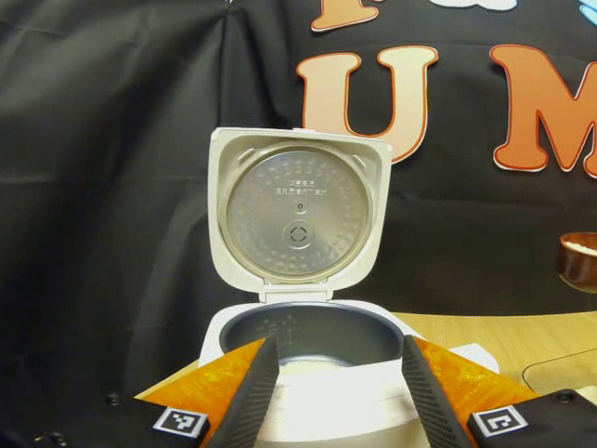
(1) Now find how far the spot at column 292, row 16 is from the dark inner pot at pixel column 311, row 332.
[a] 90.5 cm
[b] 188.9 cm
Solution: [a]
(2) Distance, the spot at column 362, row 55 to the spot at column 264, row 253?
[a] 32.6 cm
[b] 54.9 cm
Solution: [b]
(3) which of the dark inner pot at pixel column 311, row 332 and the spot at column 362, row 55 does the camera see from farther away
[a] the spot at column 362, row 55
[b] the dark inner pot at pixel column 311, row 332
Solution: [a]
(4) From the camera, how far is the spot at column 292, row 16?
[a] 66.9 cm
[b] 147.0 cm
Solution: [a]
